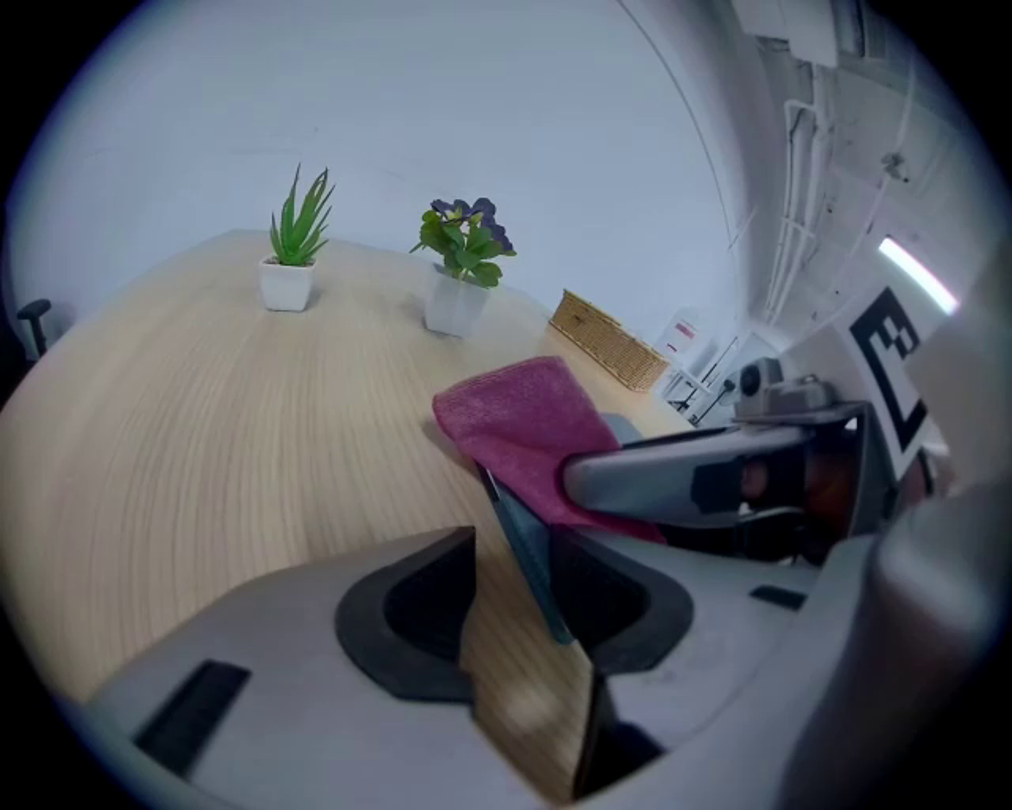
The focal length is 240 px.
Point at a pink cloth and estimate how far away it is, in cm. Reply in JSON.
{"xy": [522, 418], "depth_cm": 11.9}
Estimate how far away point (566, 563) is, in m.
0.08
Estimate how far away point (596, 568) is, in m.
0.07
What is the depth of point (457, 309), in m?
0.26
